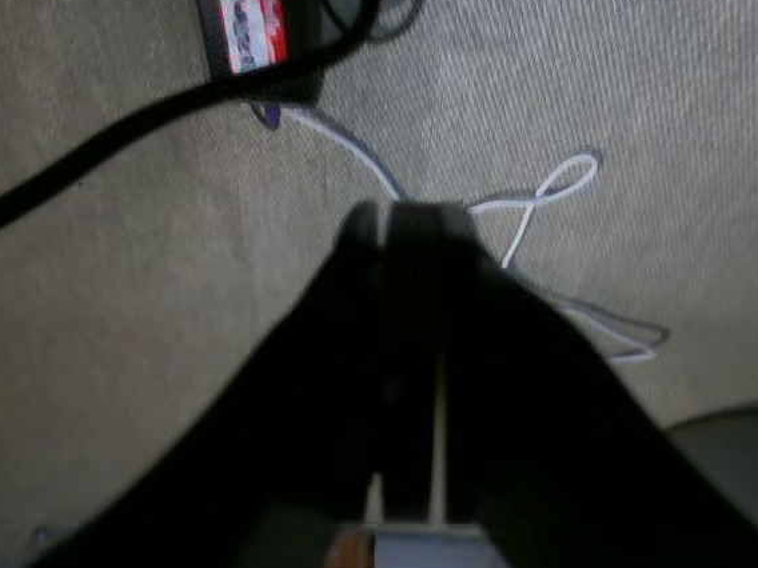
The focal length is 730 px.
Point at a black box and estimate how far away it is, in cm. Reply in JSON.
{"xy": [255, 20], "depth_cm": 58.4}
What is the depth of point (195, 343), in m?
0.965
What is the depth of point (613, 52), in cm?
66.2
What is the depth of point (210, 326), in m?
0.942
